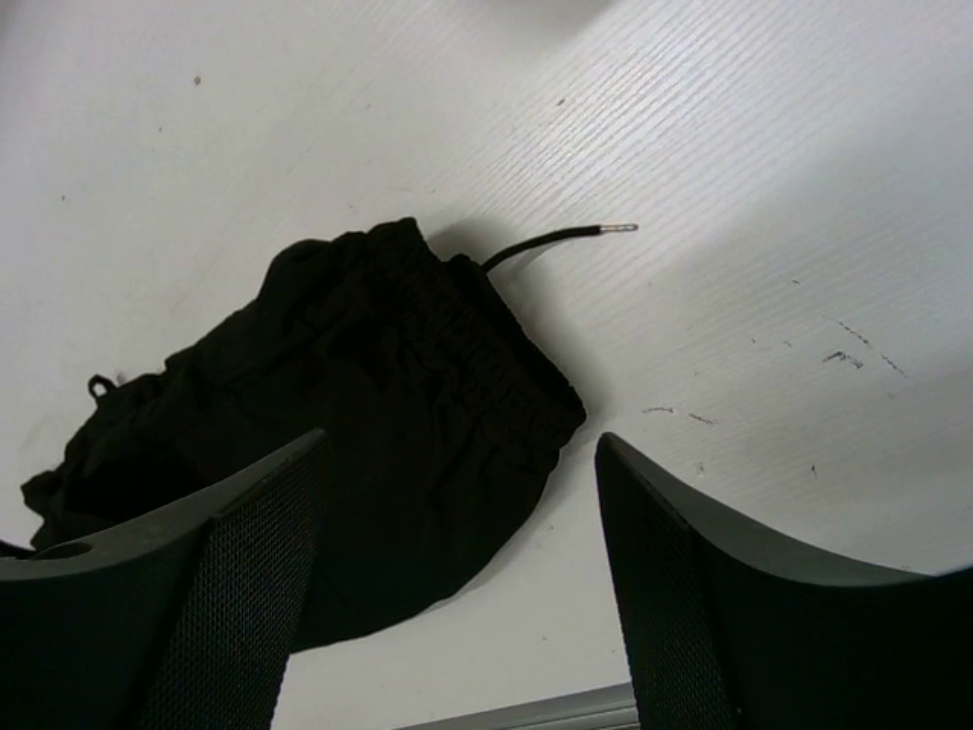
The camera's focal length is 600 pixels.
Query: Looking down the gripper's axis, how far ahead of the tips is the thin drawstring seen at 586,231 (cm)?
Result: 16.5 centimetres more.
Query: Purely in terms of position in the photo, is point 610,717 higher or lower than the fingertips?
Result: Point 610,717 is lower in the photo.
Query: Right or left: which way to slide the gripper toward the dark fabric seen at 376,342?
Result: Left, as far as I can tell.
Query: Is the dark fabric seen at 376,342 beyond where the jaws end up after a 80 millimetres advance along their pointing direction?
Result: yes
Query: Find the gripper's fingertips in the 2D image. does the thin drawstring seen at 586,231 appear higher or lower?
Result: In the 2D image, the thin drawstring seen at 586,231 appears higher than the gripper's fingertips.
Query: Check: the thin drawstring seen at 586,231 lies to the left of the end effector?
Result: no
